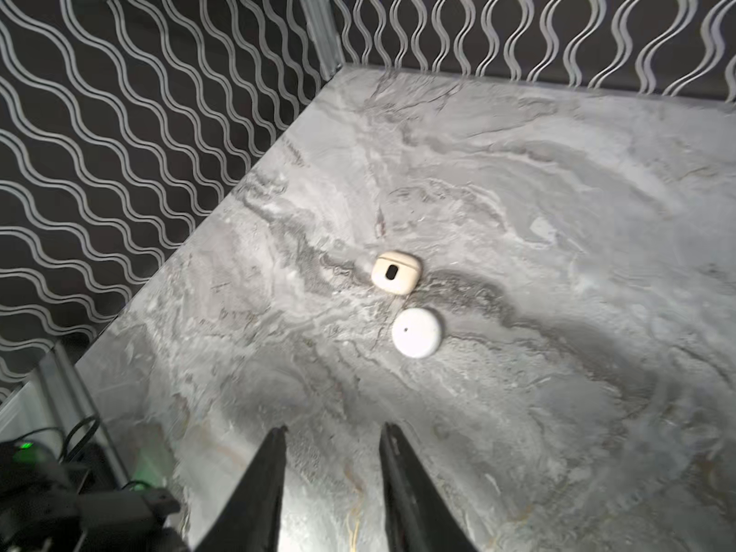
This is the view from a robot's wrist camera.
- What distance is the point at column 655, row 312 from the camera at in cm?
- 31 cm.
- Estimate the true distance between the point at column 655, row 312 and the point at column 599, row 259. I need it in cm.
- 6 cm.
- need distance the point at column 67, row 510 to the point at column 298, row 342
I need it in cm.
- 27 cm.
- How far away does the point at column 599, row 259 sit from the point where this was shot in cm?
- 34 cm.
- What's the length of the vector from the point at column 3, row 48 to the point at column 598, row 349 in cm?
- 68 cm.
